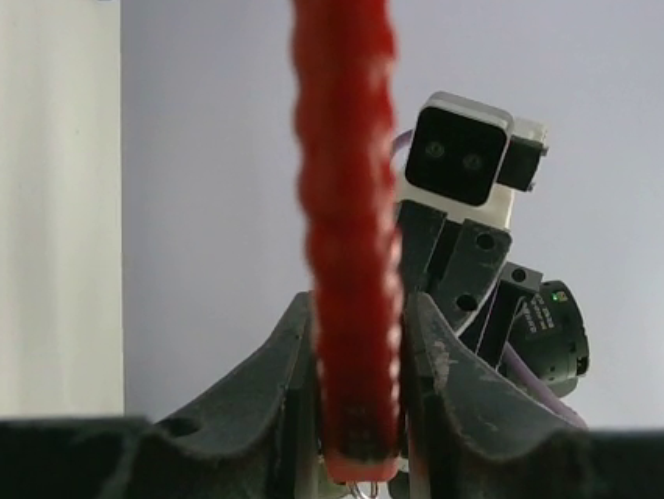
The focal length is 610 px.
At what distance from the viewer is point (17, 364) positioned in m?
0.418

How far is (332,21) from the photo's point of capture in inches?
3.24

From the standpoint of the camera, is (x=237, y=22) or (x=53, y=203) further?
(x=237, y=22)

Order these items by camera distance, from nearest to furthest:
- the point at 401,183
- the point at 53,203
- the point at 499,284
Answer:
1. the point at 499,284
2. the point at 401,183
3. the point at 53,203

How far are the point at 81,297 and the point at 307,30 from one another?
1.757 feet

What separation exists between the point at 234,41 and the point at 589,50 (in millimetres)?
501

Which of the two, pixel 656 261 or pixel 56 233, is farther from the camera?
pixel 656 261

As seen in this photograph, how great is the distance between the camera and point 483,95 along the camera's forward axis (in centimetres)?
82.6

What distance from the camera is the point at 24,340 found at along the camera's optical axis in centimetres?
43.0

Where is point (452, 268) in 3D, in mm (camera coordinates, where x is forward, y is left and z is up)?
(236, -47, -7)

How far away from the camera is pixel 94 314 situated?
0.611 meters

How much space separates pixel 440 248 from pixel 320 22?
0.172 m

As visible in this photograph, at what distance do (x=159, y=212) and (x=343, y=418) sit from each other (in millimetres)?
709

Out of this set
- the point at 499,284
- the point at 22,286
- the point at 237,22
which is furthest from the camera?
the point at 237,22

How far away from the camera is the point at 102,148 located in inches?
25.19

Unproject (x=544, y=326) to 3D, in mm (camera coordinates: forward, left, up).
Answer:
(315, -112, -41)

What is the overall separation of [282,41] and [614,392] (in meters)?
0.680

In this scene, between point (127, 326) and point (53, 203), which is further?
point (127, 326)

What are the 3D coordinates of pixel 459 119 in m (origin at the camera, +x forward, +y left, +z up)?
(0.263, -0.056, 0.057)

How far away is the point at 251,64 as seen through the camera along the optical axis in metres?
0.789

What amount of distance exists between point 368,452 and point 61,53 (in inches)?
19.32

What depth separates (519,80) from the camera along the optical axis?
830 mm

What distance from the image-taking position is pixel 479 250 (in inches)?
9.51
